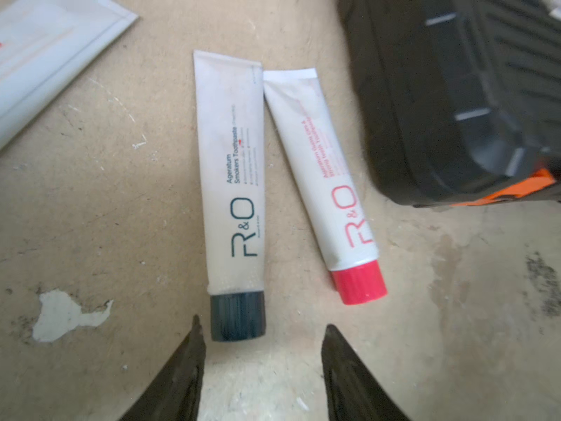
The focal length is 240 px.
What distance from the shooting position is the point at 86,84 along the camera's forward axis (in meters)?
0.130

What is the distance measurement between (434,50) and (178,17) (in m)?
0.170

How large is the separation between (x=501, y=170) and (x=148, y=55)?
0.219 m

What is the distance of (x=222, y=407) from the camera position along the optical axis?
0.398 ft

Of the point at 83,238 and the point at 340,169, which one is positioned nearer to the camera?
the point at 83,238

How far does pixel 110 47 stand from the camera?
5.52 inches

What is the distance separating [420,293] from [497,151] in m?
0.105

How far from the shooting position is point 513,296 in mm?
224

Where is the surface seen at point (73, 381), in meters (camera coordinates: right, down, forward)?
(-0.093, 0.072, 0.102)

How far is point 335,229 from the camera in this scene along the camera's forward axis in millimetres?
140

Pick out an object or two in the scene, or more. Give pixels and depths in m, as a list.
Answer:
- red-capped tube [318, 164]: 0.152 m
- black case [479, 91]: 0.129 m
- dark-capped toothpaste tube [229, 174]: 0.127 m

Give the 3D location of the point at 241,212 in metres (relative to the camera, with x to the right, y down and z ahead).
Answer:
(-0.020, 0.001, 0.119)

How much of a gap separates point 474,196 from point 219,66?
185 mm

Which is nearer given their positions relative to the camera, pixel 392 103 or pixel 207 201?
pixel 207 201

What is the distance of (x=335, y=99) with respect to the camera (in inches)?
7.87

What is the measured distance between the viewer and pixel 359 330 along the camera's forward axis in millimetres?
160

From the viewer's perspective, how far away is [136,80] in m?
0.142

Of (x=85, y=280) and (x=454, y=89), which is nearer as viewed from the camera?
(x=85, y=280)
